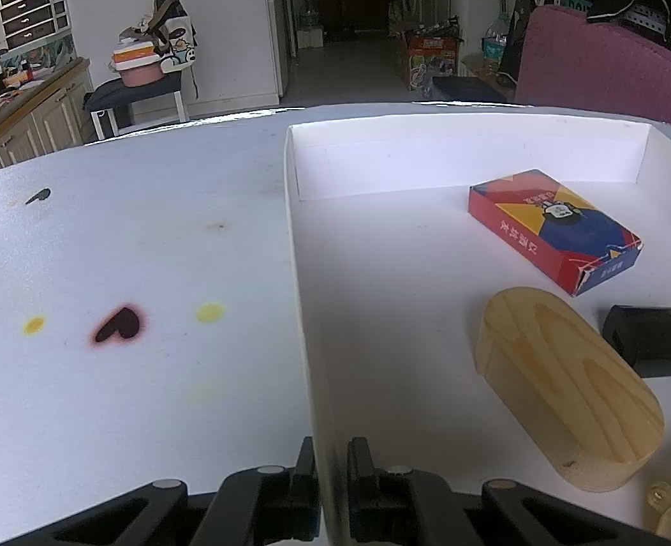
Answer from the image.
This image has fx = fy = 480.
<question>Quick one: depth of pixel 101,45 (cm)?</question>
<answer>It's 224.9 cm away.</answer>
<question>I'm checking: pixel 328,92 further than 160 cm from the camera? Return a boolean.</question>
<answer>True</answer>
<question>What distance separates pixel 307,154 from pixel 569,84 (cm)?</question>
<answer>Somewhere around 102.8 cm.</answer>
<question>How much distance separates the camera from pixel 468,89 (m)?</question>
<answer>I'd say 2.035 m.</answer>
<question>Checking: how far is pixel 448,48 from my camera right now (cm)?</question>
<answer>Its depth is about 248.1 cm.</answer>
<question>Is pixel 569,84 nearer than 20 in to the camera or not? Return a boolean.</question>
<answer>False</answer>
